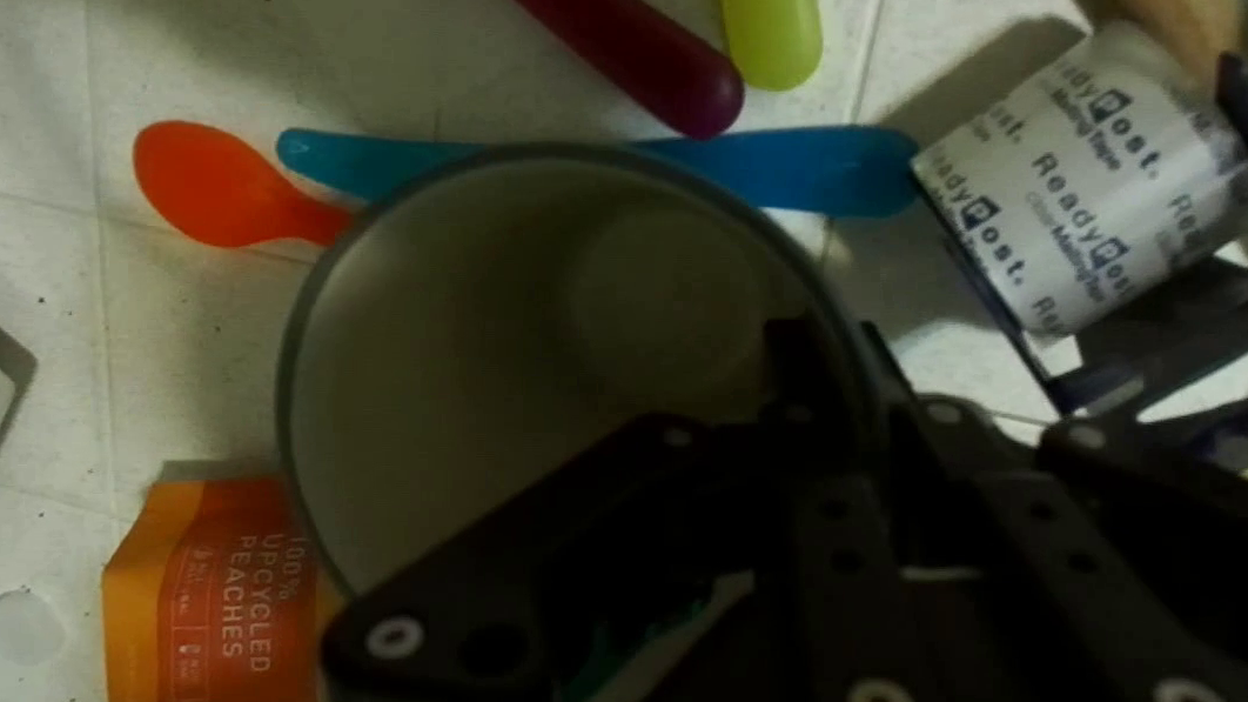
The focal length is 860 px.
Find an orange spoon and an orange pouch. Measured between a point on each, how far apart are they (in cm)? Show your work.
Orange spoon: at (217, 193), depth ≈ 25.1 cm
Orange pouch: at (213, 607), depth ≈ 24.1 cm
Difference in the image plane ≈ 11.7 cm
Depth difference = 25.1 - 24.1 = 1.0 cm
Straight-line distance = √(difference in the image plane² + depth difference²) = √(11.7² + 1.0²) = 11.7 cm
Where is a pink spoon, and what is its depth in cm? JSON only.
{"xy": [672, 72], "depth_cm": 20.9}
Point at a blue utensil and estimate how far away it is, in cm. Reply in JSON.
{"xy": [813, 169], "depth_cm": 21.4}
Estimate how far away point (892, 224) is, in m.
0.215
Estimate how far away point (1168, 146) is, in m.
0.159
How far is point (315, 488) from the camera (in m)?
0.163
